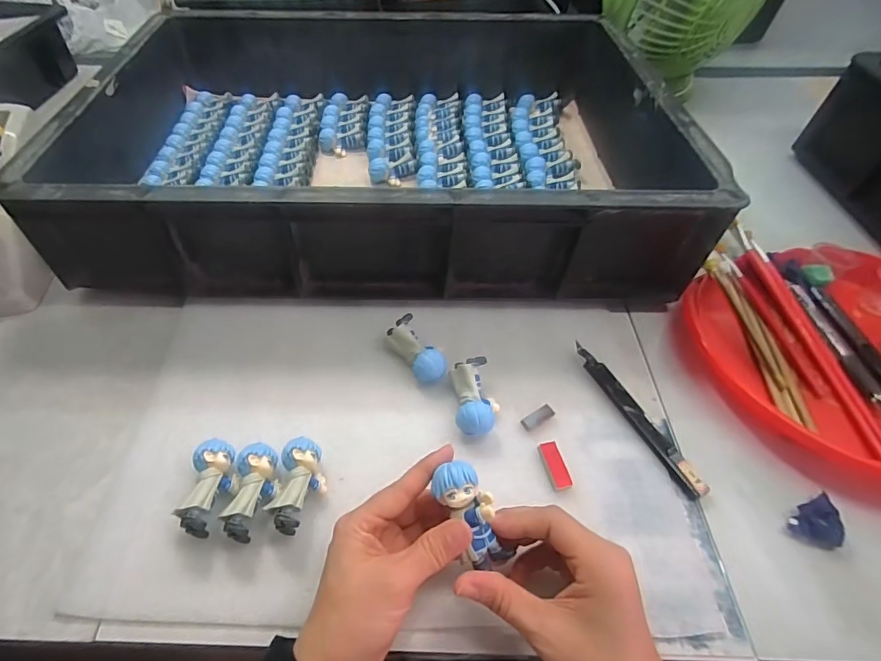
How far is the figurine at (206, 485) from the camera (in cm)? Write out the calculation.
Endpoints: (224, 440), (192, 536)
Real size ~ 6.9 cm
Size in the image = sqrt((224 - 192)**2 + (536 - 440)**2) = 101 px
Focal length ~ 470 px
Depth = focal length * real size / size in the image = 470 * 6.9 / 101 = 32.1 cm
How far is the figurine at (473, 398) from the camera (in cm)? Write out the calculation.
Endpoints: (470, 357), (479, 437)
Real size ~ 6.3 cm
Size in the image = sqrt((479 - 470)**2 + (437 - 357)**2) = 81 px
Depth = focal length * real size / size in the image = 470 * 6.3 / 81 = 36.6 cm
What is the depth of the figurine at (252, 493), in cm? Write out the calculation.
Endpoints: (265, 443), (235, 541)
Real size ~ 7.1 cm
Size in the image = sqrt((265 - 235)**2 + (541 - 443)**2) = 102 px
Depth = focal length * real size / size in the image = 470 * 7.1 / 102 = 32.7 cm
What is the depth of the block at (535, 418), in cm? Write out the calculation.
Endpoints: (522, 427), (552, 408)
Real size ~ 2.8 cm
Size in the image = sqrt((552 - 522)**2 + (427 - 408)**2) = 36 px
Depth = focal length * real size / size in the image = 470 * 2.8 / 36 = 36.6 cm
